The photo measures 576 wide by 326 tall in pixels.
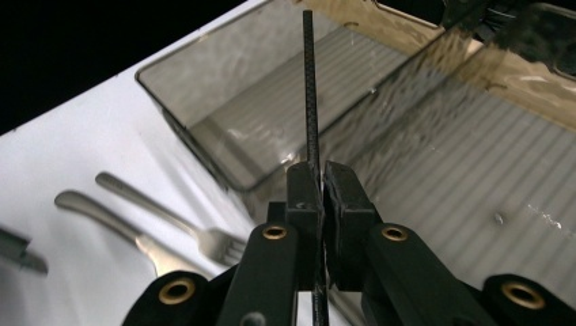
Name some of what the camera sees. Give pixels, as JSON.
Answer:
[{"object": "chopstick", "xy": [310, 88]}]

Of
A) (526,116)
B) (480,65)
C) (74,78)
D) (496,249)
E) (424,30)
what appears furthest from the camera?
(74,78)

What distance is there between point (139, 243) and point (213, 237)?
6.3cm

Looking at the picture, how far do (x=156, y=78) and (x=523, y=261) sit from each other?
11.90 inches

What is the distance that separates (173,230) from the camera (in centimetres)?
23.9

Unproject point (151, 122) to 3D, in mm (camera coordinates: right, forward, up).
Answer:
(-145, 315, 43)

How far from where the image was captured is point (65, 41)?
40.2 cm

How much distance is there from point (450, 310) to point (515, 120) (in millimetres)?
272

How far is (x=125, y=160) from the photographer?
0.289m

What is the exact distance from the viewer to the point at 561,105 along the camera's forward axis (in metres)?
0.241

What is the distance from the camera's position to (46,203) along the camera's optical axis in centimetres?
27.5

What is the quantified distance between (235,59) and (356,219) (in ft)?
0.850

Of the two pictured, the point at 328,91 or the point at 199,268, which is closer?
the point at 199,268

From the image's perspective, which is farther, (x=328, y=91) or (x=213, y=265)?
(x=328, y=91)

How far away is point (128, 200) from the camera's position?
262mm

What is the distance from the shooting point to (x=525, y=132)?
24.3 centimetres

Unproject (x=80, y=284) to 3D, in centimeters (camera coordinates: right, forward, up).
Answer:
(-15.9, 22.6, -9.4)

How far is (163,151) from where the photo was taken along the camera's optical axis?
0.951 ft
